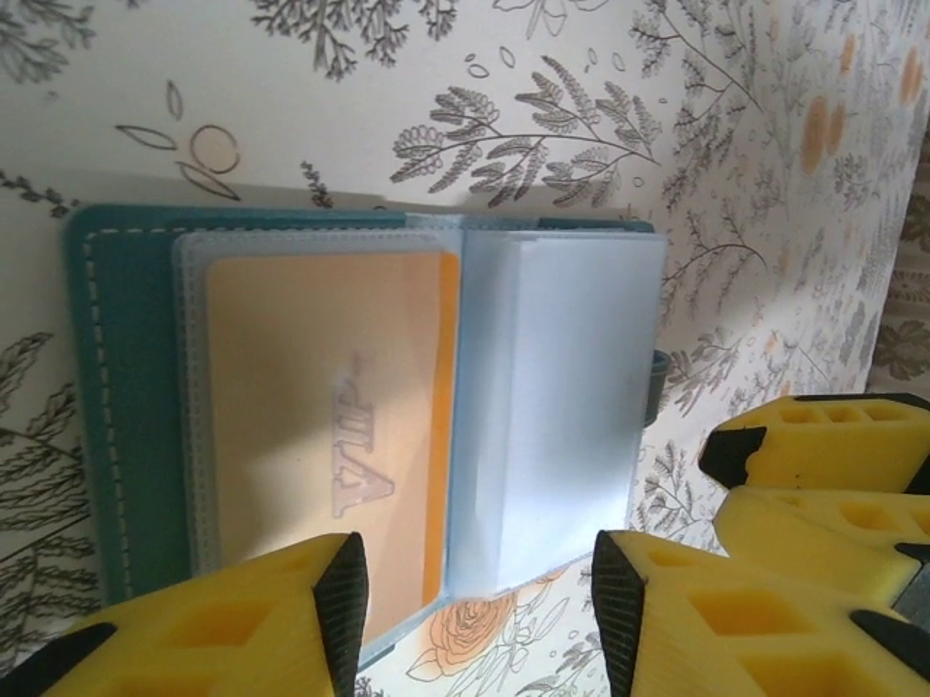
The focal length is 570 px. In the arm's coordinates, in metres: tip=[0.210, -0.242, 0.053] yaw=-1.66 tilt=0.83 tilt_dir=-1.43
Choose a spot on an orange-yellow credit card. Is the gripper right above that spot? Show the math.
Orange-yellow credit card: at (327, 421)
Spot straight below the gripper: (367, 491)
Error right in the picture ≈ -0.008 m
Error up in the picture ≈ 0.018 m
Picture right, in the arm's axes = (cos(yaw), sin(yaw)) = (cos(-1.66), sin(-1.66)) = (-0.089, -0.996)
Picture up, in the arm's axes = (-sin(yaw), cos(yaw)) = (0.996, -0.089)
Move = error right × picture right + error up × picture up = -0.008 × (-0.089, -0.996) + 0.018 × (0.996, -0.089) = (0.019, 0.006) m
Target = tip + move = (0.210, -0.242) + (0.019, 0.006) = (0.229, -0.236) m
Distance to move = √(0.019² + 0.006²) = 0.01992 m
Lined up (within 0.02 m)? 0.01992 < 0.02, so yes
